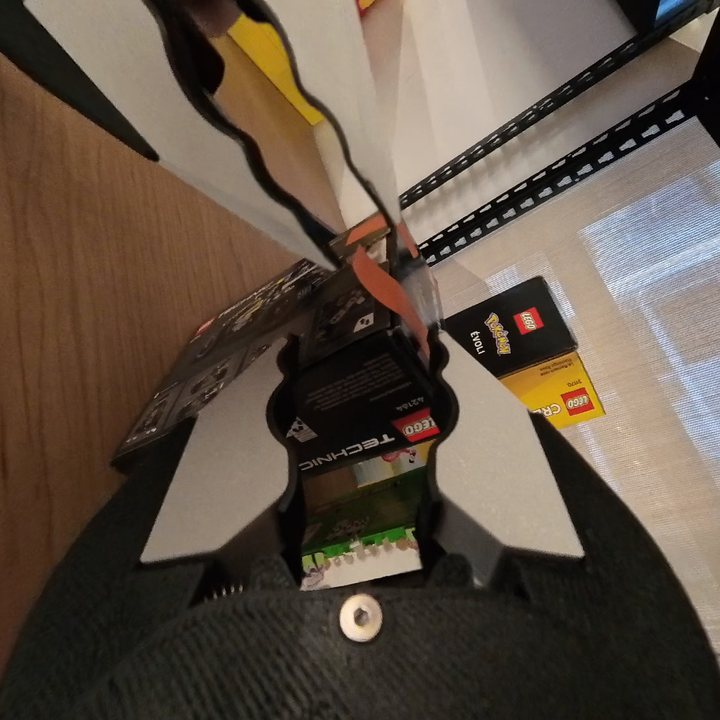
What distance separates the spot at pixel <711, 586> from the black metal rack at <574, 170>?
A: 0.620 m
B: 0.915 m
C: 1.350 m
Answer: A
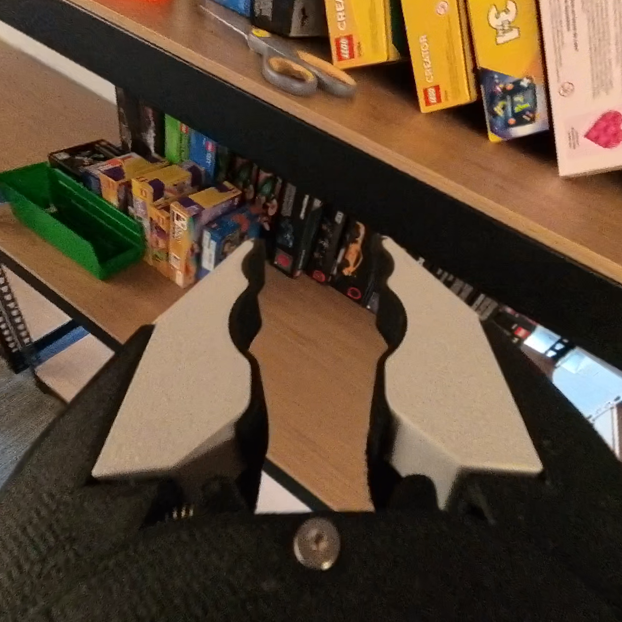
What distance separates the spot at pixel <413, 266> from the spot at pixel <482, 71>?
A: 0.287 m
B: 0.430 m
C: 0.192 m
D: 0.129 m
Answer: A
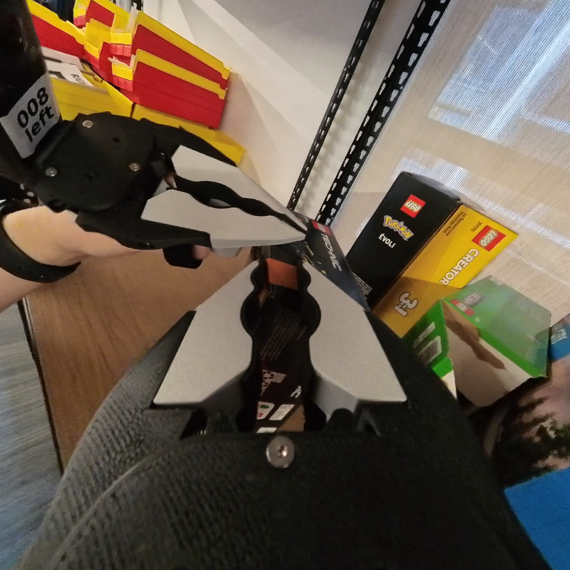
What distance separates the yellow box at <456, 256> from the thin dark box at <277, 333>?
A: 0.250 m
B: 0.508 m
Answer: A
